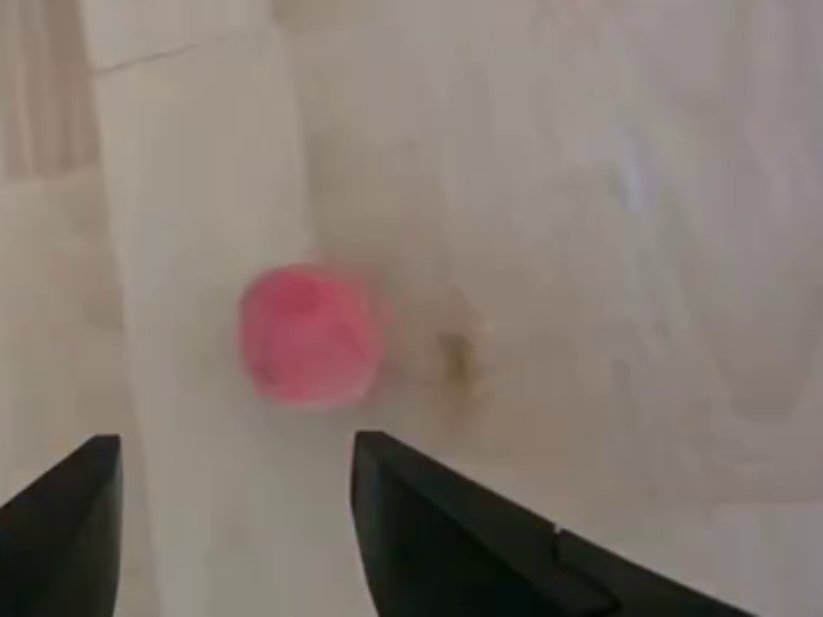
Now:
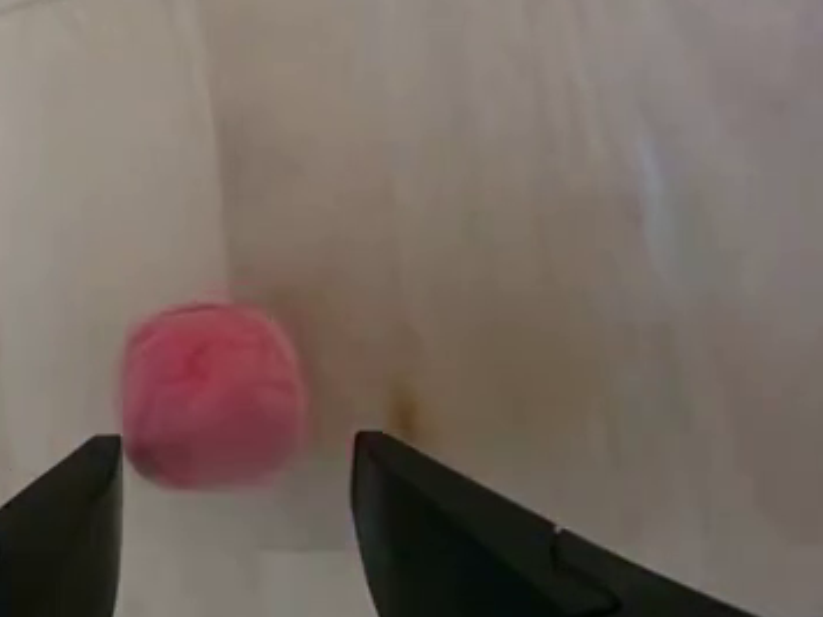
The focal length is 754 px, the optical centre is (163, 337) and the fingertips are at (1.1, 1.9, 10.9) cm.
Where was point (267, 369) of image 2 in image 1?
[348, 316]
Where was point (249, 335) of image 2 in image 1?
[333, 289]
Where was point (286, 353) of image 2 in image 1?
[361, 303]
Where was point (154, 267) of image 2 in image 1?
[255, 248]
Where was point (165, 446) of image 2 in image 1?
[271, 382]
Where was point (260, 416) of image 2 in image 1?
[343, 353]
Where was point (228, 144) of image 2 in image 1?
[313, 153]
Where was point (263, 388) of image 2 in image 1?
[345, 330]
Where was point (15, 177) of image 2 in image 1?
[140, 186]
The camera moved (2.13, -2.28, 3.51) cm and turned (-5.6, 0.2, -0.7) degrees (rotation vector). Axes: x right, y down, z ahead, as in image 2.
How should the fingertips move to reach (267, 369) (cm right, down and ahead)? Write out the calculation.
In image 1: (348, 316)
Lens distortion: small
With the camera's turn undone = (348, 316) rotated by (5.6, -0.2, 0.7) degrees = (347, 244)
Parallax in y = 244 - 369 = -125 px
Pixels from centre = 244 - 337 = -93 px
Depth = (focal length × move down - pixels from centre × move ahead) / parallax = (754 × (-2.28) - (-93) × 3.51) / (-125) = (-1719.12 - (-326.43)) / (-125) = -1392.69 / (-125) = 11.1 cm
Right of the camera = (x - centre x) × depth / focal length = (267 - 163) × 11.1 / 754 = 1.5 cm
Down from the camera = (y - centre y) × depth / focal length = (369 - 337) × 11.1 / 754 = 0.5 cm
From the fingertips = (right, down, depth) - fingertips = (1.5, 0.5, 11.1) - (1.1, 1.9, 10.9) = (0.4, -1.4, 0.2) cm
Is that point where the fingertips would close? maybe
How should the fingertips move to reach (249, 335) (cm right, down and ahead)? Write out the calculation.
In image 1: (333, 289)
Lens distortion: small
With the camera's turn undone = (333, 289) rotated by (5.6, -0.2, 0.7) degrees = (333, 216)
Parallax in y = 216 - 335 = -119 px
Pixels from centre = 216 - 337 = -121 px
Depth = (focal length × move down - pixels from centre × move ahead) / parallax = (754 × (-2.28) - (-121) × 3.51) / (-119) = (-1719.12 - (-424.71)) / (-119) = -1294.41 / (-119) = 10.9 cm
Right of the camera = (x - centre x) × depth / focal length = (249 - 163) × 10.9 / 754 = 1.2 cm
Down from the camera = (y - centre y) × depth / focal length = (335 - 337) × 10.9 / 754 = 0.0 cm
From the fingertips = (right, down, depth) - fingertips = (1.2, 0.0, 10.9) - (1.1, 1.9, 10.9) = (0.1, -1.9, 0.0) cm
Is that point where the fingertips would close? maybe
